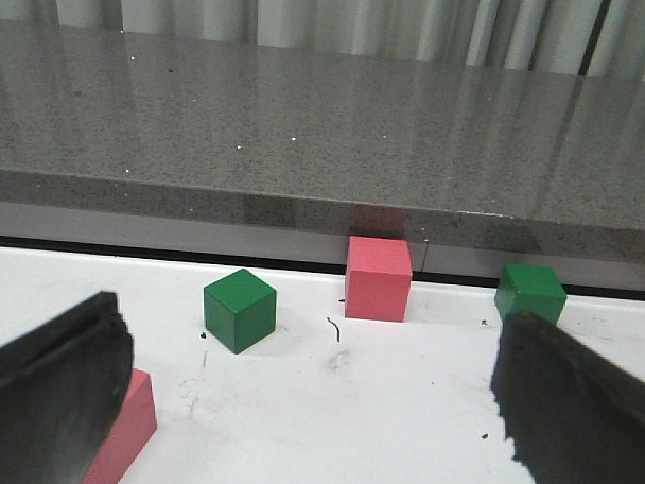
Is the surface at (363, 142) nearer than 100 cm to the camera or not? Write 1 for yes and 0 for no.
1
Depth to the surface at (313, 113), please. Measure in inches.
It's 29.0 in away.
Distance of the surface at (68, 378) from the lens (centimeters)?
It's roughly 8.3 cm from the lens.
